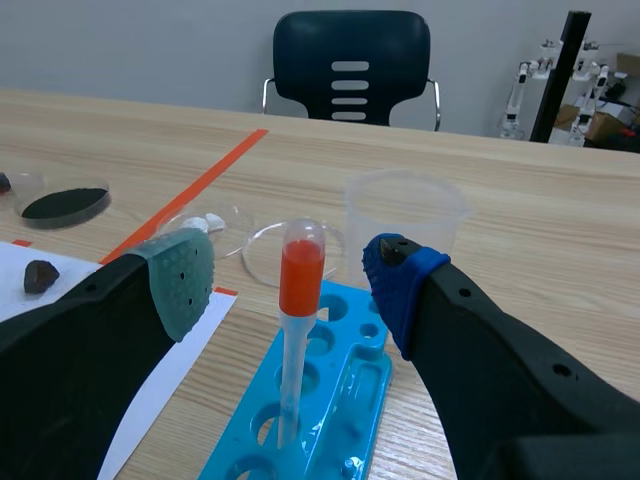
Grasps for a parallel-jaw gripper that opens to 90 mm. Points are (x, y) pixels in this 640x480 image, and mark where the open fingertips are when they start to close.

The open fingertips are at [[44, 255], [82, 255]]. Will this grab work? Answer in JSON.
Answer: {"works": false, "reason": "misses"}

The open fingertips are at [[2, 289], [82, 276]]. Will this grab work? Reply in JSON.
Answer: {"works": true}

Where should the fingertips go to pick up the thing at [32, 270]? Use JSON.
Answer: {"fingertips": [[15, 284], [69, 281]]}

